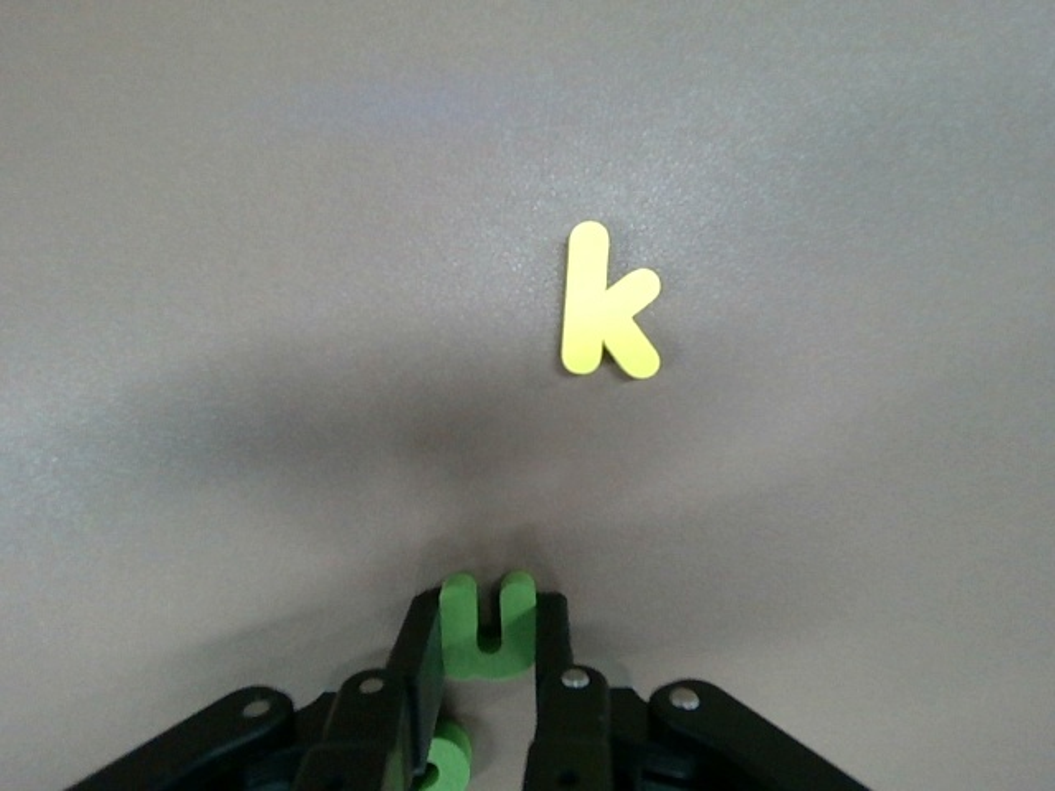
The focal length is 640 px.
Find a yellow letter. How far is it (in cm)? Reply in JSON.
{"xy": [599, 312], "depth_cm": 14.1}
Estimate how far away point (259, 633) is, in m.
0.156
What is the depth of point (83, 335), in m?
0.147
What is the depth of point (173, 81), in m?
0.141
